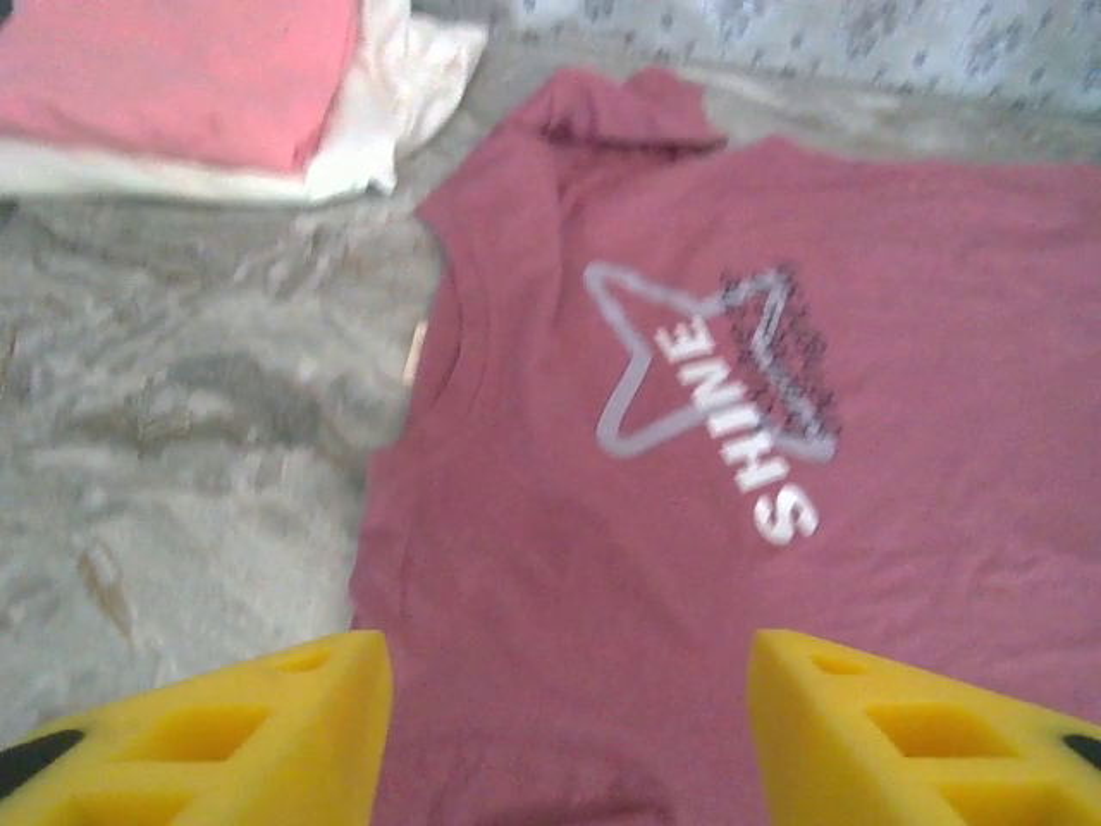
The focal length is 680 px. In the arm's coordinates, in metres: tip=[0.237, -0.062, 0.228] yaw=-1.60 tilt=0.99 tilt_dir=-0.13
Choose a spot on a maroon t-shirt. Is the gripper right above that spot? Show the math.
Maroon t-shirt: at (766, 386)
Spot straight below the gripper: (490, 766)
Gap right in the image ≈ 0.152 m
Gap up in the image ≈ 0.201 m
Image right, in the arm's axes = (cos(yaw), sin(yaw)) = (cos(-1.60), sin(-1.60)) = (-0.029, -1.000)
Image up, in the arm's axes = (-sin(yaw), cos(yaw)) = (1.000, -0.029)
Move = gap right × image right + gap up × image up = 0.152 × (-0.029, -1.000) + 0.201 × (1.000, -0.029) = (0.197, -0.158) m
Target = tip + move = (0.237, -0.062) + (0.197, -0.158) = (0.434, -0.220) m
Length of the move = √(0.197² + (-0.158)²) = 0.253 m
Lined up (within 0.02 m)? 0.253 ≥ 0.02, so no
